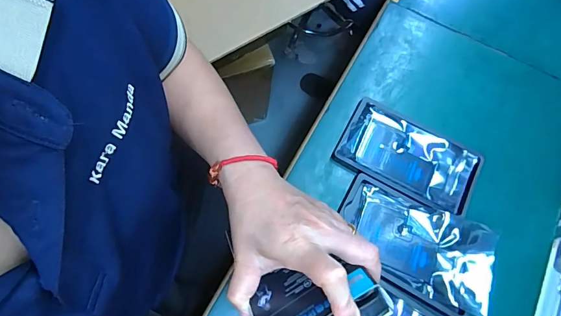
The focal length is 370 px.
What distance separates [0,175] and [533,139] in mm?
548

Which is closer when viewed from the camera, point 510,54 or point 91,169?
point 91,169

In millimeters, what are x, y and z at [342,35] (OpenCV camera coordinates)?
(214, -426, 1266)

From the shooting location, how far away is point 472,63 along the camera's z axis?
520mm

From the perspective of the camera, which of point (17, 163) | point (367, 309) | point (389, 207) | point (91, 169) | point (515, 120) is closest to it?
point (17, 163)

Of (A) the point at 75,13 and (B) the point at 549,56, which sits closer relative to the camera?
(A) the point at 75,13

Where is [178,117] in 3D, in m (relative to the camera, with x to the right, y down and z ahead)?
(-0.101, -0.041, 0.357)

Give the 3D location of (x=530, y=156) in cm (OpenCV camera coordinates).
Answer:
(30.7, -0.4, 47.5)

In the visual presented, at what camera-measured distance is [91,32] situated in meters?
0.21

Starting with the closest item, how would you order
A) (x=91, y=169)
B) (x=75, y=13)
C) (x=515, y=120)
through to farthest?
(x=75, y=13), (x=91, y=169), (x=515, y=120)

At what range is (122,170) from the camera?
250mm

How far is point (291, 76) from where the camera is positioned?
4.202 feet

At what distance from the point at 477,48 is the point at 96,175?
1.697 ft

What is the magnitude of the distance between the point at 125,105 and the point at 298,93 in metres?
1.06

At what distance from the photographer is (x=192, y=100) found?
361mm

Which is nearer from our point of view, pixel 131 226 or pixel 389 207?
pixel 131 226

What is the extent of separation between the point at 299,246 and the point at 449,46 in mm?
398

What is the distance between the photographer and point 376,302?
0.27 m

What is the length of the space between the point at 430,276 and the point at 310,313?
19.4 cm

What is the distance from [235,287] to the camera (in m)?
0.31

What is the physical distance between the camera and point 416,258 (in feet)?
1.38

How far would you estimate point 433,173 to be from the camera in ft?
1.49

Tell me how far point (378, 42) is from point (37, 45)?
42.7cm
